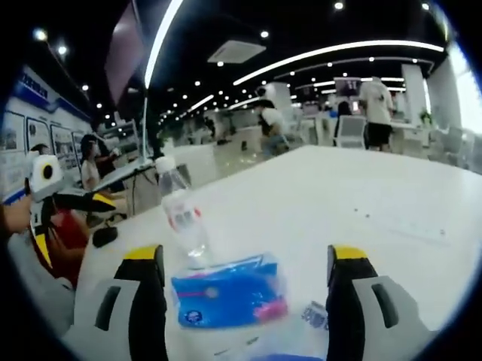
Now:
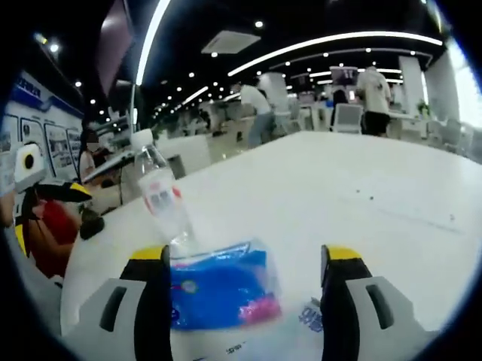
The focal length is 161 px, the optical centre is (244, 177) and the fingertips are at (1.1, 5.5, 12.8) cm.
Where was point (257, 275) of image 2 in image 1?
[269, 283]
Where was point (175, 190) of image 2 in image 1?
[196, 210]
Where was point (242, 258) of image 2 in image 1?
[255, 269]
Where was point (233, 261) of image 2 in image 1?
[248, 271]
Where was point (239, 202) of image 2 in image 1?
[250, 218]
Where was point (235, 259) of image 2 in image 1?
[249, 270]
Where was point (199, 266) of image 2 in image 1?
[217, 276]
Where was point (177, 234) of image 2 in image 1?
[195, 246]
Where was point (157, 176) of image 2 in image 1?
[180, 197]
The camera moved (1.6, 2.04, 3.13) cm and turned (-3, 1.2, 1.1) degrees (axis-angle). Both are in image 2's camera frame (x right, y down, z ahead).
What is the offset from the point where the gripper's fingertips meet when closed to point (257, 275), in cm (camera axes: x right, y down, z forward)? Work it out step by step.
Same point in image 1: (269, 283)
Lens distortion: too large to triangulate
Estimated depth ≈ 12.4 cm
Right of the camera ≈ 1.2 cm
Down from the camera ≈ 8.8 cm
From the fingertips = (right, down, depth) − fingertips = (1.2, 8.8, 12.4) − (1.1, 5.5, 12.8) = (0.1, 3.3, -0.4) cm
Is that point where the fingertips would close? no
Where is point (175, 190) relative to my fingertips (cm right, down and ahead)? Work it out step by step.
Same point in image 1: (196, 210)
Lens distortion: too large to triangulate
Estimated depth ≈ 20.4 cm
Right of the camera ≈ -9.4 cm
Down from the camera ≈ 1.8 cm
From the fingertips = (right, down, depth) − fingertips = (-9.4, 1.8, 20.4) − (1.1, 5.5, 12.8) = (-10.5, -3.7, 7.6) cm
Is that point where the fingertips would close? no
